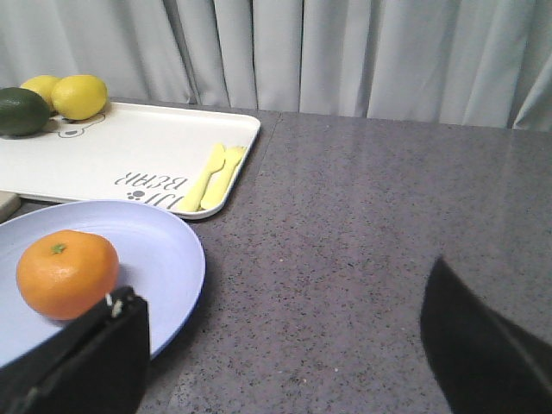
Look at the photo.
**Where is the plate @ [165, 250] left-right relative to the gripper fingers, and how far? Answer in cm.**
left: 11.0

**Along the gripper's forward direction, how far do the fingertips have left to the plate @ [165, 250]? Answer in cm.**
26.9

